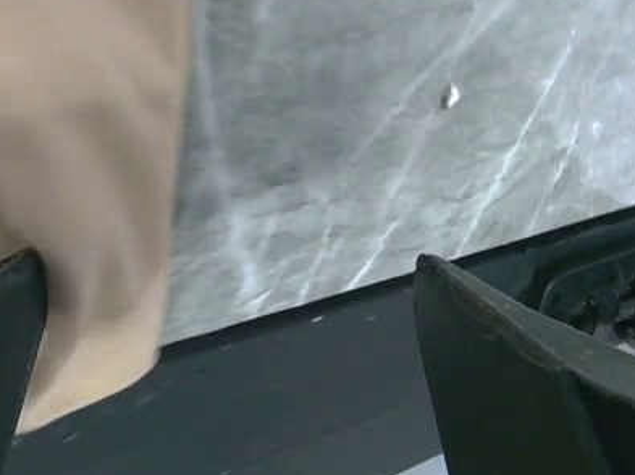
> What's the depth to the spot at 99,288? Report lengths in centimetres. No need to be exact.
About 16 centimetres
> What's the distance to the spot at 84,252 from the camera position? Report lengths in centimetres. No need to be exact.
About 16 centimetres
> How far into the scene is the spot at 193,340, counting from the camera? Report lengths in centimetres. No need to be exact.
About 21 centimetres
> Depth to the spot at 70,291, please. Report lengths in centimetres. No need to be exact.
About 16 centimetres
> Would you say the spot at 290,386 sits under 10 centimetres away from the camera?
No
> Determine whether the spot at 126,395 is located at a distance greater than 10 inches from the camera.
No
